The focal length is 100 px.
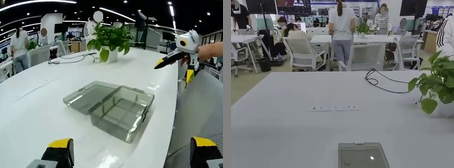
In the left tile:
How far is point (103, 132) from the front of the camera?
227 millimetres

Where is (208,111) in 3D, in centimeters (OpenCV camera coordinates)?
(23.0, 6.1, 15.8)

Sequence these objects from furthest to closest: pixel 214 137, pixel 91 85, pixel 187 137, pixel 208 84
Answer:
pixel 91 85 → pixel 208 84 → pixel 187 137 → pixel 214 137

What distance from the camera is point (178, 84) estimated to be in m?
0.500

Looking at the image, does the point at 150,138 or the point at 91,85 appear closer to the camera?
the point at 150,138

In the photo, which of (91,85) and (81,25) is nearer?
(91,85)

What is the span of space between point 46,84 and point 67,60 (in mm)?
505

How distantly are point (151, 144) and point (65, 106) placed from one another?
0.278 m

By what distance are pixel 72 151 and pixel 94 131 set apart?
15.0 centimetres

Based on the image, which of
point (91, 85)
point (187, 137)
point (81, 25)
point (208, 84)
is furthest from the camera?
point (81, 25)

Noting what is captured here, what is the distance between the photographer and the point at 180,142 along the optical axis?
18.1 centimetres

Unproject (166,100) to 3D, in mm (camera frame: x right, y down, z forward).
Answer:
(206, 61, 345)

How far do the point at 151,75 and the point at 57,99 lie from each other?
514 mm

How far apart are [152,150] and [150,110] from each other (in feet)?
0.465

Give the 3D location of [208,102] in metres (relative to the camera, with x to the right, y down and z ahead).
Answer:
(0.248, 0.043, 0.177)

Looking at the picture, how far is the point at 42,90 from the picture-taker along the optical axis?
403mm

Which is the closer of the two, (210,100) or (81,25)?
(210,100)

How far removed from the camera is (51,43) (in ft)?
10.500

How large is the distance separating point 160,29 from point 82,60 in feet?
18.324

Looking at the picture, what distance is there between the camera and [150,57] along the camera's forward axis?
1.185 metres

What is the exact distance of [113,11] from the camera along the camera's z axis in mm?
4350

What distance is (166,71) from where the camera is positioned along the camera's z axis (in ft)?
2.216

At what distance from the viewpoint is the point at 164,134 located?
21.0cm
